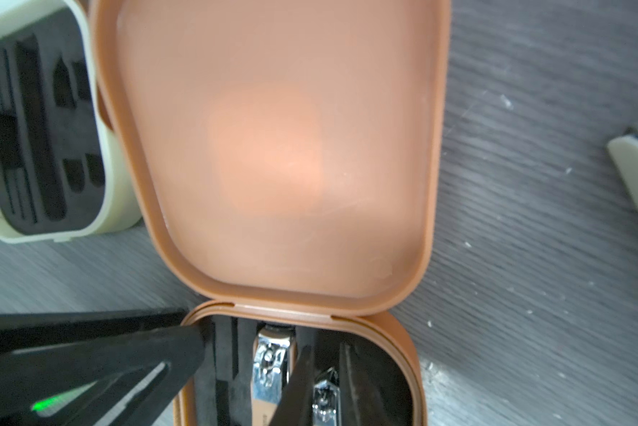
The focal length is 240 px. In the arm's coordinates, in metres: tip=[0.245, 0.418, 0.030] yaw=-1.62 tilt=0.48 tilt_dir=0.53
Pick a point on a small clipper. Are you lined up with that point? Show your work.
Small clipper: at (324, 400)
Going straight down, the gripper lands at: (338, 355)
Offset right in the image: about -0.004 m
Offset up in the image: about -0.015 m
Image right, in the arm's axes = (cos(yaw), sin(yaw)) = (cos(-1.62), sin(-1.62)) = (-0.049, -0.999)
Image up, in the arm's axes = (-sin(yaw), cos(yaw)) = (0.999, -0.049)
Move = offset right * image right + offset up * image up = -0.004 * (-0.049, -0.999) + (-0.015) * (0.999, -0.049) = (-0.015, 0.005) m
Goal = tip + move = (0.245, 0.418) + (-0.015, 0.005) = (0.230, 0.423) m
Distance to move = sqrt((-0.015)^2 + 0.005^2) = 0.016 m
Lined up (within 0.02 m)? 0.016 < 0.02, so yes
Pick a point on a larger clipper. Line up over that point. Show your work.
Larger clipper: at (270, 363)
Going straight down, the gripper lands at: (338, 355)
Offset right in the image: about -0.026 m
Offset up in the image: about -0.003 m
Image right, in the arm's axes = (cos(yaw), sin(yaw)) = (cos(-1.62), sin(-1.62)) = (-0.049, -0.999)
Image up, in the arm's axes = (-sin(yaw), cos(yaw)) = (0.999, -0.049)
Move = offset right * image right + offset up * image up = -0.026 * (-0.049, -0.999) + (-0.003) * (0.999, -0.049) = (-0.002, 0.026) m
Goal = tip + move = (0.245, 0.418) + (-0.002, 0.026) = (0.243, 0.444) m
Distance to move = sqrt((-0.002)^2 + 0.026^2) = 0.026 m
Lined up already (within 0.02 m)? 0.026 >= 0.02, so no
